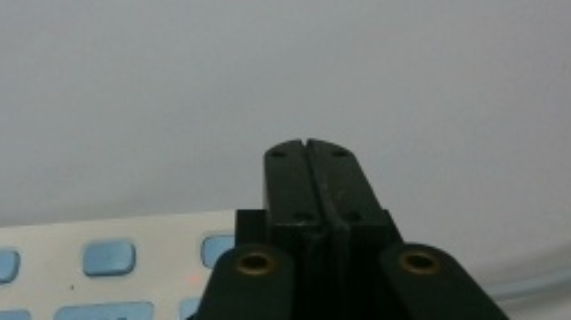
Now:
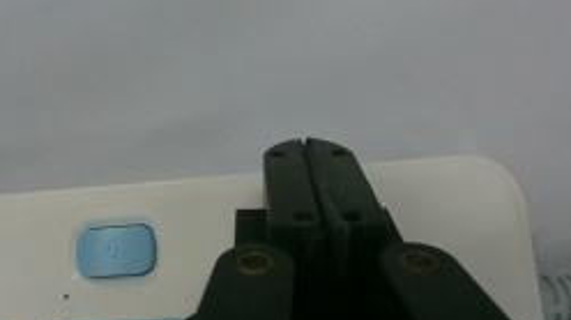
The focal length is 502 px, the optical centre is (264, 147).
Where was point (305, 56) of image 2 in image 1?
[243, 158]
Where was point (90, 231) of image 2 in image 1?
[94, 245]
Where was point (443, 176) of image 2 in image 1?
hidden
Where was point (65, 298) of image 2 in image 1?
[72, 289]
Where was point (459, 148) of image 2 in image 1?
hidden
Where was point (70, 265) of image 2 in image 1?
[78, 268]
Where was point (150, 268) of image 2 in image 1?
[131, 268]
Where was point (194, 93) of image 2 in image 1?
[168, 179]
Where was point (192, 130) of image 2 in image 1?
[164, 202]
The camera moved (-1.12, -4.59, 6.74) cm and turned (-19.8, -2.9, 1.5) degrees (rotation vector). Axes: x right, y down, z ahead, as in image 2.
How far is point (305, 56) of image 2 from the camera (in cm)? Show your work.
Match in image 1: (243, 158)
Lens distortion: small
With the camera's turn undone = (243, 158) rotated by (19.8, 2.9, -1.5) degrees = (266, -21)
Disparity in y = -21 − 56 = -77 px
Pixels from centre = -21 − 147 = -168 px
Depth = (focal length × move down − pixels from centre × move ahead) / disparity = (502 × (-4.59) − (-168) × 6.74) / (-77) = (-2304.18 − (-1132.32)) / (-77) = -1171.86 / (-77) = 15.2 cm
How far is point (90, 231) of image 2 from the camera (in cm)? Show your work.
Match in image 1: (94, 245)
Lens distortion: small
With the camera's turn undone = (94, 245) rotated by (19.8, 2.9, -1.5) degrees = (124, 74)
Disparity in y = 74 − 231 = -157 px
Pixels from centre = 74 − 147 = -73 px
Depth = (focal length × move down − pixels from centre × move ahead) / disparity = (502 × (-4.59) − (-73) × 6.74) / (-157) = (-2304.18 − (-492.02)) / (-157) = -1812.16 / (-157) = 11.5 cm
